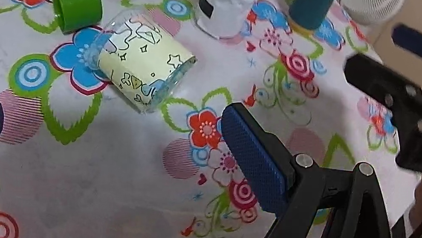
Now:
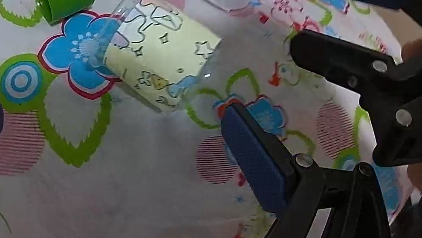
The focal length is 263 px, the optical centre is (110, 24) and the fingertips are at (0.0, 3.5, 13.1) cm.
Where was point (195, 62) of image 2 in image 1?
[165, 69]
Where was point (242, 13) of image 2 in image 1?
[231, 41]
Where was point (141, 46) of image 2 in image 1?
[125, 53]
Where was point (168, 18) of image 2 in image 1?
[150, 34]
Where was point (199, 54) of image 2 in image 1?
[170, 63]
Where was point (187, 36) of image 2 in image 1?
[163, 49]
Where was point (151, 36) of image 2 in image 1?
[134, 45]
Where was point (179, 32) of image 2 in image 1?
[156, 45]
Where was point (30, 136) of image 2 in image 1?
[32, 116]
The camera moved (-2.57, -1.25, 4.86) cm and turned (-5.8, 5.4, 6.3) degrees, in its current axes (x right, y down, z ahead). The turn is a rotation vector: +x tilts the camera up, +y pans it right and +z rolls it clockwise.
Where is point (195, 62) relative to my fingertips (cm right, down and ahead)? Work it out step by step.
Match in image 1: (165, 69)
Lens distortion: small
With the camera's turn undone = (165, 69) rotated by (5.8, -5.4, -6.3) degrees = (142, 37)
Disparity in x = 142 - 195 = -53 px
Pixels from centre = 142 - 110 = 32 px
Depth = (focal length * move right - pixels from centre * move ahead) / disparity = (263 * (-2.57) - 32 * 4.86) / (-53) = (-675.91 - 155.52) / (-53) = -831.43 / (-53) = 15.7 cm
Right of the camera: about 5.3 cm
Down from the camera: about 2.3 cm
Offset = (right, down, depth) - fingertips = (5.3, 2.3, 15.7) - (0.0, 3.5, 13.1) = (5.3, -1.2, 2.6) cm
Between the fingers? no
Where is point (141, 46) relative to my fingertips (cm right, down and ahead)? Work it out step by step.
Match in image 1: (125, 53)
Lens distortion: small
With the camera's turn undone = (125, 53) rotated by (5.8, -5.4, -6.3) degrees = (102, 26)
Disparity in x = 102 - 141 = -39 px
Pixels from centre = 102 - 110 = -8 px
Depth = (focal length * move right - pixels from centre * move ahead) / disparity = (263 * (-2.57) - (-8) * 4.86) / (-39) = (-675.91 - (-38.88)) / (-39) = -637.03 / (-39) = 16.3 cm
Right of the camera = (x - centre x) * depth / focal length = (141 - 110) * 16.3 / 263 = 1.9 cm
Down from the camera = (y - centre y) * depth / focal length = (46 - 24) * 16.3 / 263 = 1.4 cm
Offset = (right, down, depth) - fingertips = (1.9, 1.4, 16.3) - (0.0, 3.5, 13.1) = (1.9, -2.1, 3.2) cm
Between the fingers? no
